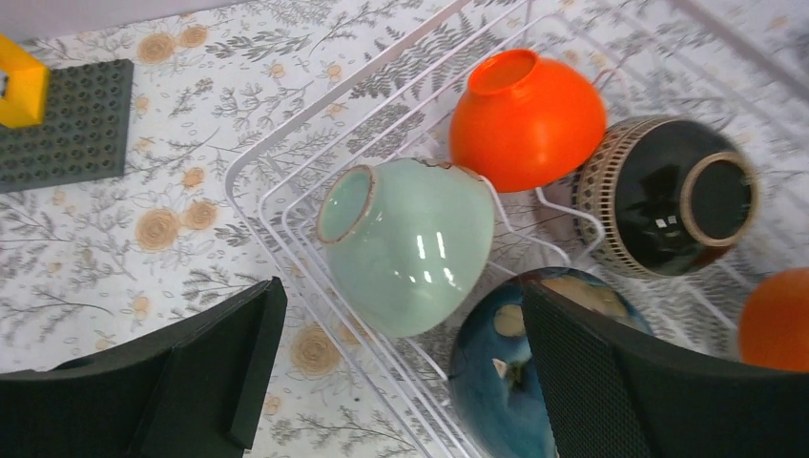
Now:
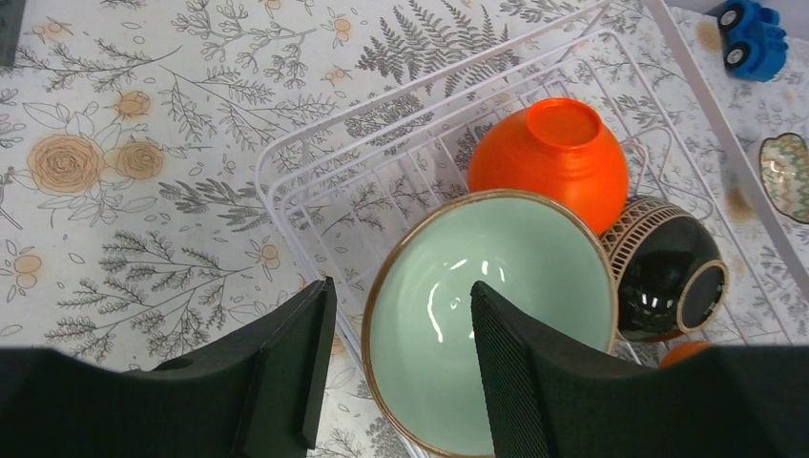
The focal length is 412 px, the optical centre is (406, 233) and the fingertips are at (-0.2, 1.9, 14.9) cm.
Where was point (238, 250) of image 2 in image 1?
[275, 267]
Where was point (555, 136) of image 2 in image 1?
[497, 85]
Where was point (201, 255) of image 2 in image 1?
[249, 276]
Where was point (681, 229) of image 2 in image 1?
[670, 135]
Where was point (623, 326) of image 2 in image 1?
[653, 261]
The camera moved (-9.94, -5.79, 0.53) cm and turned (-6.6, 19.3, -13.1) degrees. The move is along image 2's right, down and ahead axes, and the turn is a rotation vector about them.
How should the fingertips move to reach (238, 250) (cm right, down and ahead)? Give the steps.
Same point in image 1: (275, 267)
Lens distortion: small
Corrected for the turn = (275, 267) rotated by (6.6, -19.3, 13.1) degrees = (97, 167)
Shift in x = 97 - 238 = -141 px
Pixels from centre = 97 - 406 = -309 px
Depth = (focal length × move right - pixels from centre × move ahead) / shift = (412 × (-9.94) - (-309) × 0.53) / (-141) = (-4095.28 - (-163.77)) / (-141) = -3931.51 / (-141) = 27.9 cm
Right of the camera = (x - centre x) × depth / focal length = (238 - 406) × 27.9 / 412 = -11.4 cm
Down from the camera = (y - centre y) × depth / focal length = (250 - 233) × 27.9 / 412 = 1.2 cm
Offset = (right, down, depth) - fingertips = (-11.4, 1.2, 27.9) - (-0.2, 1.9, 14.9) = (-11.2, -0.7, 13.0) cm
Would the fingertips close on that exact spot? no
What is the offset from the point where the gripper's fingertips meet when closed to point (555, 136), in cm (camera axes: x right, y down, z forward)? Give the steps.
Same point in image 1: (497, 85)
Lens distortion: small
Corrected for the turn = (497, 85) rotated by (6.6, -19.3, 13.1) degrees = (396, 44)
Shift in x = 396 - 555 = -159 px
Pixels from centre = 396 - 406 = -10 px
Depth = (focal length × move right - pixels from centre × move ahead) / shift = (412 × (-9.94) - (-10) × 0.53) / (-159) = (-4095.28 - (-5.3)) / (-159) = -4089.98 / (-159) = 25.7 cm
Right of the camera = (x - centre x) × depth / focal length = (555 - 406) × 25.7 / 412 = 9.3 cm
Down from the camera = (y - centre y) × depth / focal length = (136 - 233) × 25.7 / 412 = -6.1 cm
Offset = (right, down, depth) - fingertips = (9.3, -6.1, 25.7) - (-0.2, 1.9, 14.9) = (9.5, -8.0, 10.8) cm
Would the fingertips close on that exact spot? no
